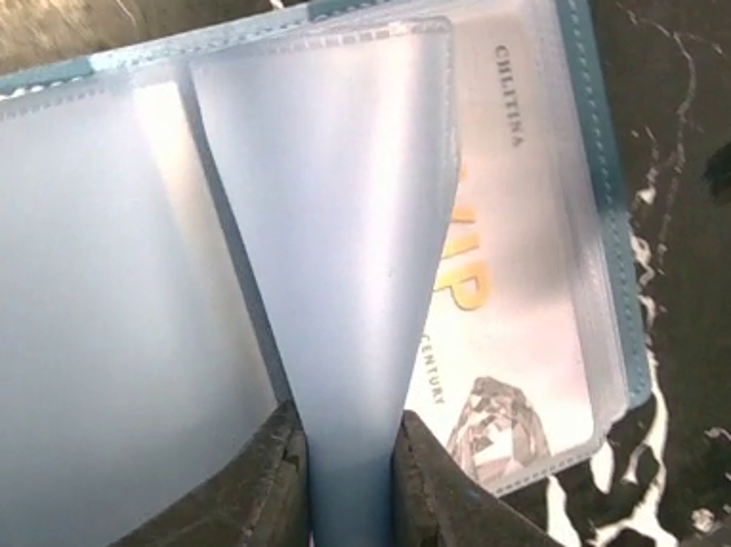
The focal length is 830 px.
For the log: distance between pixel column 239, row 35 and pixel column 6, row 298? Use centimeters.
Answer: 6.3 cm
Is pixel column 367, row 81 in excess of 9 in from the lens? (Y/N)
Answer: N
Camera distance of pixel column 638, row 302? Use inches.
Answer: 7.8 in
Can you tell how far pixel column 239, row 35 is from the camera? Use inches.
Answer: 5.9 in
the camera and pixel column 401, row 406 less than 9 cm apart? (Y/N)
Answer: N
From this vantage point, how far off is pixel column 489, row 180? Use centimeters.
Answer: 15.3 cm
